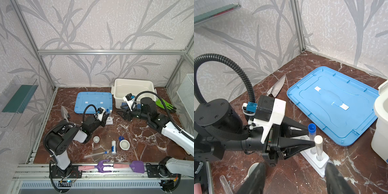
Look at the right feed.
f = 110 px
Q1. So how far away from us is the white rack @ (x=318, y=162) in this picture (metres)? Reply in plain English.
A1. The z-distance from the camera to the white rack @ (x=318, y=162) is 0.290 m.

